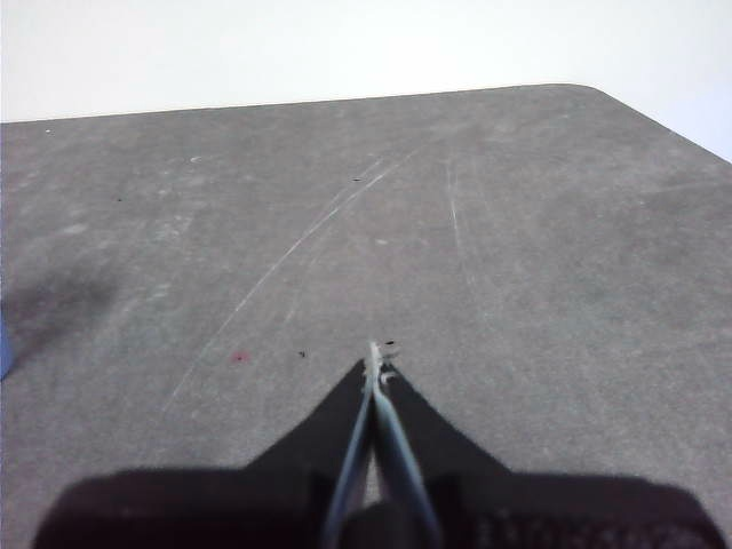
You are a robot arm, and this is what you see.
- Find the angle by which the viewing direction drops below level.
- About 35 degrees
